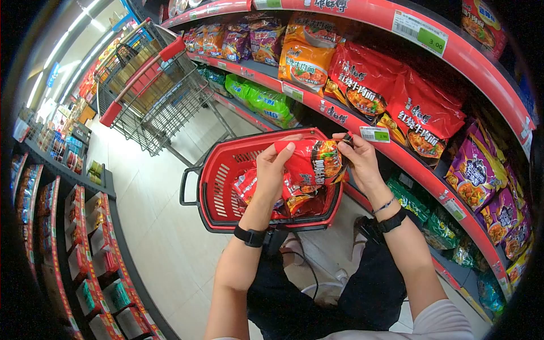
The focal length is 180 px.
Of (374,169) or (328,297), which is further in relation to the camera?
(328,297)

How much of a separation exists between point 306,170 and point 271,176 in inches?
3.25

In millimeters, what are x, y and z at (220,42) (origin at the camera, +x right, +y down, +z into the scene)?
(-260, -574, 602)

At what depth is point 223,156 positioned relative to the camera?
2.081 feet

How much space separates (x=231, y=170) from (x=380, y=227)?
598mm

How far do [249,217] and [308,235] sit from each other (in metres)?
0.518

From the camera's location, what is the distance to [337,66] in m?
0.356

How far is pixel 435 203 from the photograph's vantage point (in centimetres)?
37.7

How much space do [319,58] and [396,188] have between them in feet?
1.469

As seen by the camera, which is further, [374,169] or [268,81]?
[268,81]

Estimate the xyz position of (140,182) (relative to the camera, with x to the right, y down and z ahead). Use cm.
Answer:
(-111.0, 9.9, 108.2)

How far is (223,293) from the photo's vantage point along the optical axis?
0.263 m

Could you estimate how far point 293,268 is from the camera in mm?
698

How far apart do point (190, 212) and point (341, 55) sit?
3.360 feet

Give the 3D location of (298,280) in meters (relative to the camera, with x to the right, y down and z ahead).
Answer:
(0.097, 0.519, 0.695)

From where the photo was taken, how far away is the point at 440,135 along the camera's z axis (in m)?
0.236

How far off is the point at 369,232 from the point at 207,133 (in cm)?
111.8

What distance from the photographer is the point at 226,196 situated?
686 mm

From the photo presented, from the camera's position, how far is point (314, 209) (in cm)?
62.7

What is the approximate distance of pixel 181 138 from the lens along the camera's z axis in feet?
3.585

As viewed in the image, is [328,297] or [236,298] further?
[328,297]
